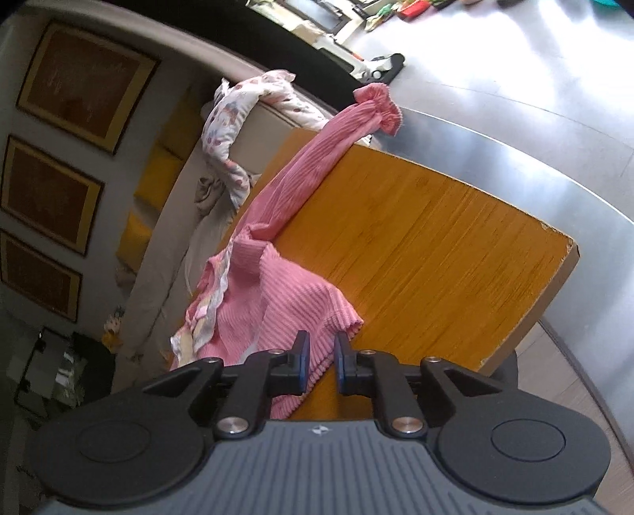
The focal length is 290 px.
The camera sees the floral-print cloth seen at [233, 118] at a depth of 0.83 m.
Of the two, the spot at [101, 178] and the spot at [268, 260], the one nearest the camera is the spot at [268, 260].
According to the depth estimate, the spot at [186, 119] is 1.40 m from the camera.
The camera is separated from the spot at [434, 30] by 1.32 m.
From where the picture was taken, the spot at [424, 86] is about 1.19 m away.
